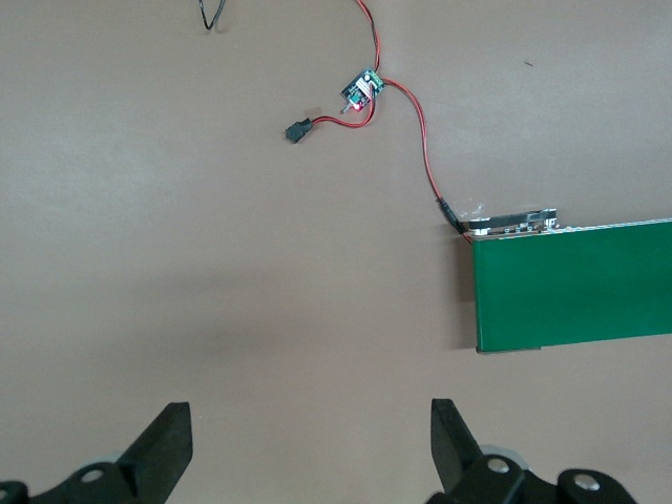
What's the straight distance from the surface at (545, 213) over to the surface at (97, 119)?
A: 1.316 m
B: 0.142 m
C: 0.298 m
D: 0.626 m
-> D
depth of the surface at (49, 368)
A: 0.628 m
B: 0.968 m
-> A
How far into the scene is the surface at (404, 319), counting from the camera?
A: 0.299 m
B: 0.602 m
C: 0.148 m
-> B
